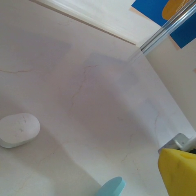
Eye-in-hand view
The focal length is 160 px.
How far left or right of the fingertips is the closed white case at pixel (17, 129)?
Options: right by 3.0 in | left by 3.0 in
left by 3.0 in
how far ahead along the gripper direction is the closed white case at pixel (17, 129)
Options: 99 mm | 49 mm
99 mm
